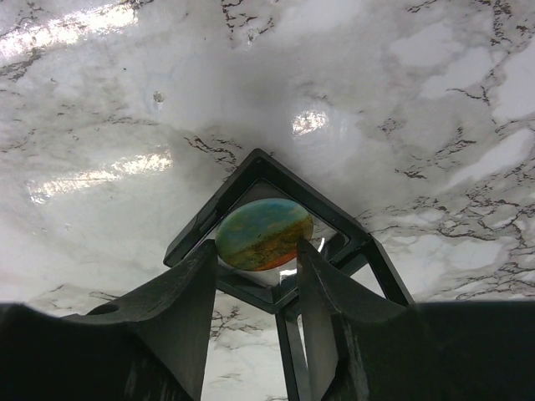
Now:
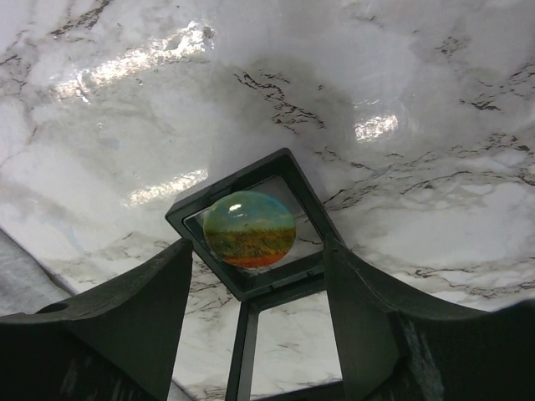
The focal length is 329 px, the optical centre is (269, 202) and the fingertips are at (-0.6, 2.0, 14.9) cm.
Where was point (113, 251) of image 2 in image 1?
[39, 303]
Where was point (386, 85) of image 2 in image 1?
[332, 155]
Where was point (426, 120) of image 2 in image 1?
[366, 185]
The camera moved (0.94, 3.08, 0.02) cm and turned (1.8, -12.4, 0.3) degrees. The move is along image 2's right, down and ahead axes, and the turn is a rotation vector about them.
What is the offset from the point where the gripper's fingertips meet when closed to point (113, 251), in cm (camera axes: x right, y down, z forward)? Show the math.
In image 1: (39, 303)
Lens distortion: small
Corrected for the turn = (39, 303) rotated by (-1.8, 12.4, -0.3) degrees = (131, 303)
Parallax in y = 303 - 251 = 52 px
Pixels from centre = 303 - 202 = 101 px
Depth = (focal length · move down - pixels from centre · move ahead) / parallax = (329 · 3.08 - 101 · 0.02) / 52 = (1013.32 - 2.02) / 52 = 1011.3 / 52 = 19.4 cm
Right of the camera = (x - centre x) · depth / focal length = (113 - 269) · 19.4 / 329 = -9.2 cm
Down from the camera = (y - centre y) · depth / focal length = (251 - 202) · 19.4 / 329 = 2.9 cm
From the fingertips = (right, down, depth) - fingertips = (-9.2, 2.9, 19.4) - (-0.6, 2.0, 14.9) = (-8.6, 0.9, 4.5) cm
Is that point where the fingertips would close? no
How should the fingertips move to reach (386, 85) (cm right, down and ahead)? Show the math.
In image 1: (332, 155)
Lens distortion: small
Corrected for the turn = (332, 155) rotated by (-1.8, 12.4, -0.3) degrees = (410, 162)
Parallax in y = 162 - 85 = 77 px
Pixels from centre = 162 - 202 = -40 px
Depth = (focal length · move down - pixels from centre · move ahead) / parallax = (329 · 3.08 - (-40) · 0.02) / 77 = (1013.32 - (-0.8)) / 77 = 1014.12 / 77 = 13.2 cm
Right of the camera = (x - centre x) · depth / focal length = (386 - 269) · 13.2 / 329 = 4.7 cm
Down from the camera = (y - centre y) · depth / focal length = (85 - 202) · 13.2 / 329 = -4.7 cm
From the fingertips = (right, down, depth) - fingertips = (4.7, -4.7, 13.2) - (-0.6, 2.0, 14.9) = (5.3, -6.7, -1.7) cm
Is that point where the fingertips would close? no
